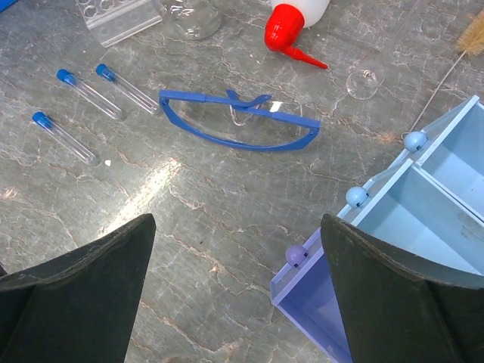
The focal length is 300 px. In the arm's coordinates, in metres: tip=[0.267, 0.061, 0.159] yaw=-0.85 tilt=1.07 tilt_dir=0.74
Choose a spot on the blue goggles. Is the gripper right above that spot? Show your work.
Blue goggles: at (238, 121)
Spot straight below the gripper: (243, 232)
Gap right in the picture ≈ -0.004 m
Gap up in the picture ≈ 0.117 m
Picture right, in the arm's axes = (cos(yaw), sin(yaw)) = (cos(-0.85), sin(-0.85)) = (0.660, -0.751)
Picture up, in the arm's axes = (-sin(yaw), cos(yaw)) = (0.751, 0.660)
Move = gap right × picture right + gap up × picture up = -0.004 × (0.660, -0.751) + 0.117 × (0.751, 0.660) = (0.085, 0.080) m
Goal = tip + move = (0.267, 0.061) + (0.085, 0.080) = (0.352, 0.141) m
Distance to move = √(0.085² + 0.080²) = 0.117 m
Lined up (within 0.02 m)? 0.117 ≥ 0.02, so no
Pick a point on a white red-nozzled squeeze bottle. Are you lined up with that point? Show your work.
White red-nozzled squeeze bottle: at (291, 26)
Spot straight below the gripper: (243, 232)
Gap right in the picture ≈ 0.049 m
Gap up in the picture ≈ 0.195 m
Picture right, in the arm's axes = (cos(yaw), sin(yaw)) = (cos(-0.85), sin(-0.85)) = (0.660, -0.751)
Picture up, in the arm's axes = (-sin(yaw), cos(yaw)) = (0.751, 0.660)
Move = gap right × picture right + gap up × picture up = 0.049 × (0.660, -0.751) + 0.195 × (0.751, 0.660) = (0.179, 0.092) m
Goal = tip + move = (0.267, 0.061) + (0.179, 0.092) = (0.446, 0.153) m
Distance to move = √(0.179² + 0.092²) = 0.201 m
Lined up (within 0.02 m)? 0.201 ≥ 0.02, so no
